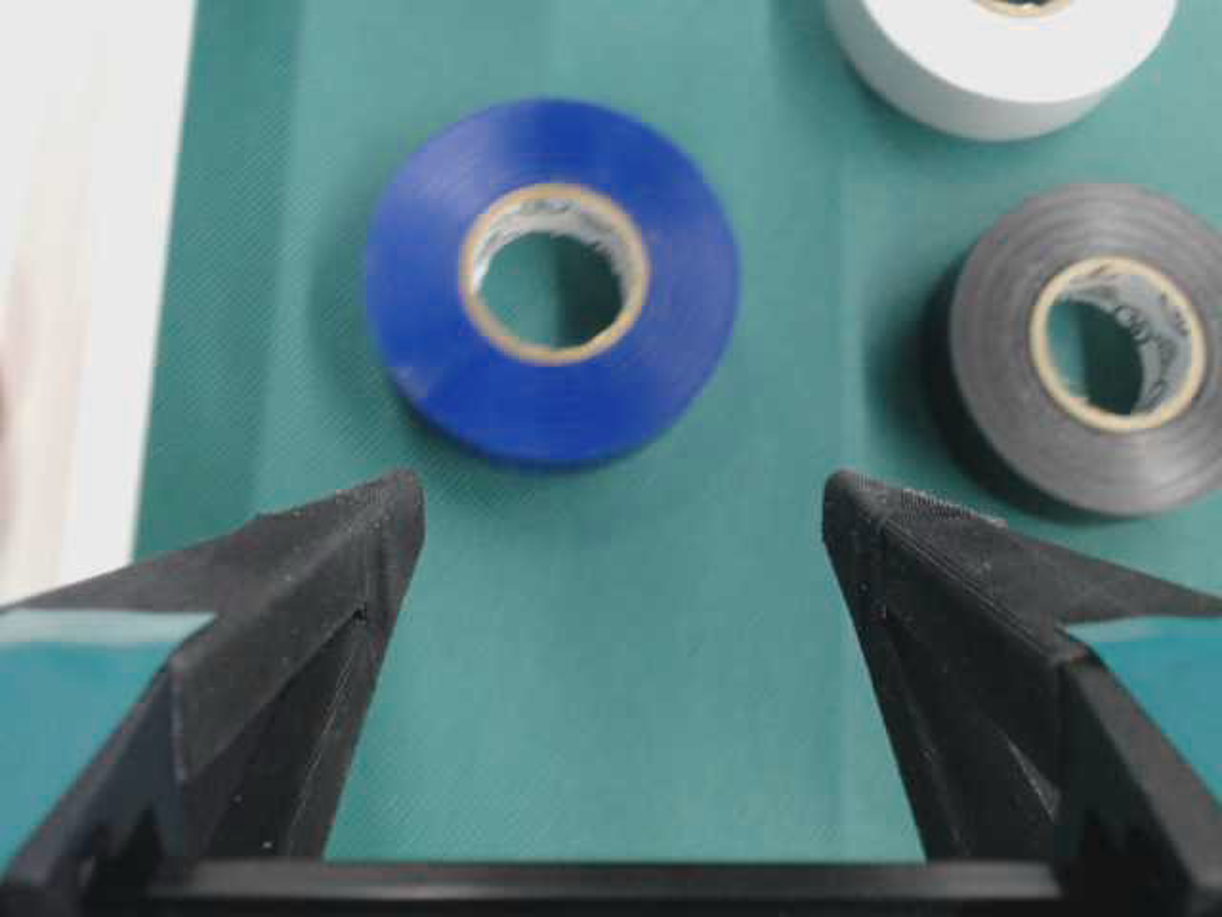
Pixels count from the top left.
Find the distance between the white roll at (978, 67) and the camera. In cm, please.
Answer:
25.6 cm
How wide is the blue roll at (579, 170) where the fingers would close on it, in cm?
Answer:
7.3 cm
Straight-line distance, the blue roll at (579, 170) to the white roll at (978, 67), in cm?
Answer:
8.9 cm
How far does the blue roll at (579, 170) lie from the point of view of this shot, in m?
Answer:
0.244 m
